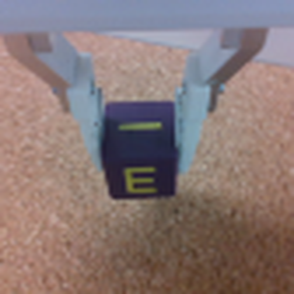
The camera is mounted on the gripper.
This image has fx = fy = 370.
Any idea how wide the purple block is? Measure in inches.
approx. 1.3 inches
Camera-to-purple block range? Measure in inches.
approx. 6.8 inches
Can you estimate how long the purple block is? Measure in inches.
approx. 2.0 inches
